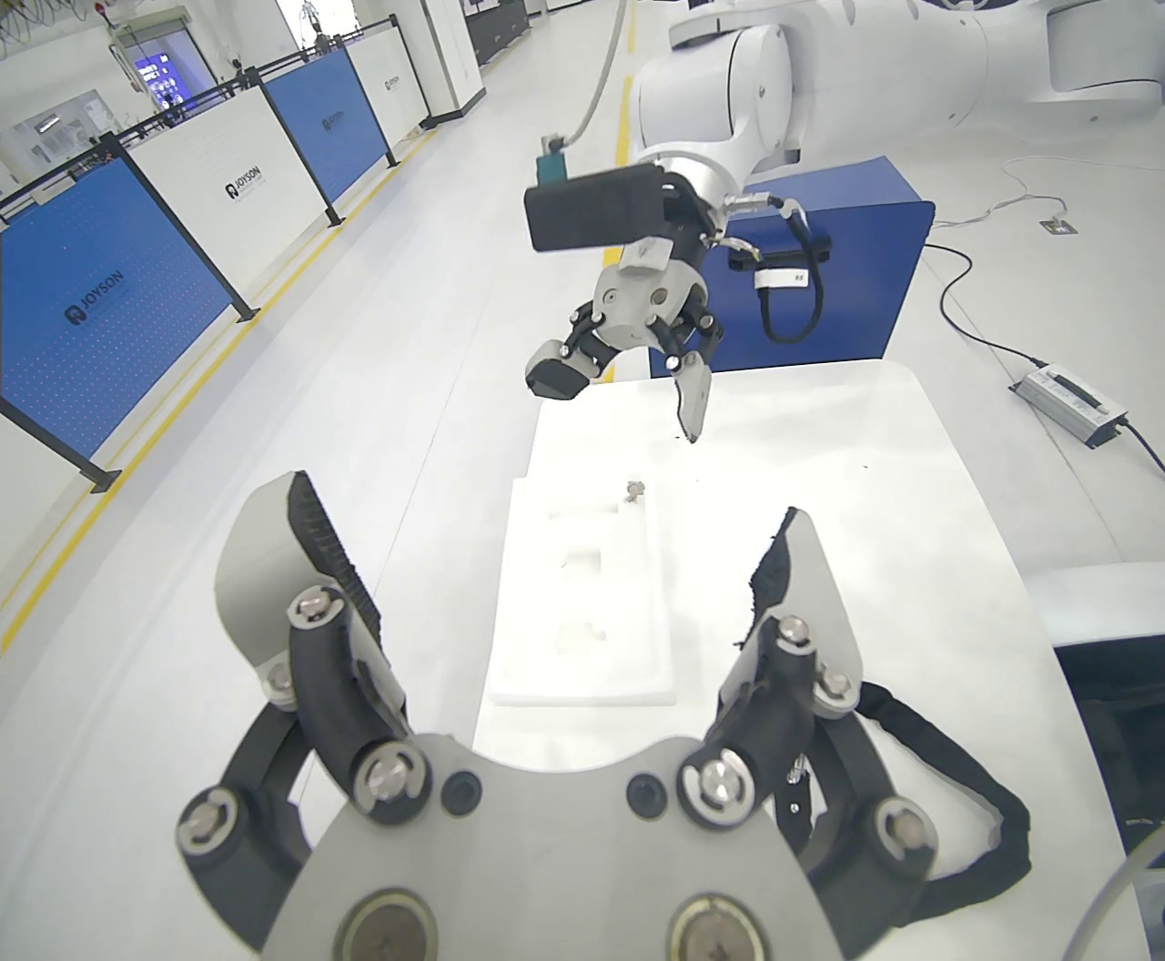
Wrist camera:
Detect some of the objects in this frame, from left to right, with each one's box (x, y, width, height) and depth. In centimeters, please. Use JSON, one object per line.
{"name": "white partition panel", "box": [132, 89, 192, 203], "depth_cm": 275.3}
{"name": "small metal part", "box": [177, 787, 61, 69], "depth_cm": 6.2}
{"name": "blue partition panel", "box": [267, 51, 121, 150], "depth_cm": 352.9}
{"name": "small metal part", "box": [287, 585, 57, 45], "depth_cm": 8.2}
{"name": "small metal part", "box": [333, 889, 104, 72], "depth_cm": 4.9}
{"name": "white partition panel", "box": [349, 27, 79, 119], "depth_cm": 425.9}
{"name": "small metal part", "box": [352, 741, 75, 73], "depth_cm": 6.0}
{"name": "small metal part", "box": [441, 770, 41, 47], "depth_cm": 6.2}
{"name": "small metal part", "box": [626, 773, 41, 47], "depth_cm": 6.1}
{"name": "small metal part", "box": [668, 895, 99, 66], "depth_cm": 4.8}
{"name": "small metal part", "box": [681, 749, 74, 78], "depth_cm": 5.8}
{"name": "small metal part", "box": [777, 615, 33, 32], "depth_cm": 8.4}
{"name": "small metal part", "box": [817, 665, 36, 35], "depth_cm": 7.8}
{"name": "small metal part", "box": [874, 797, 63, 64], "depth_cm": 6.1}

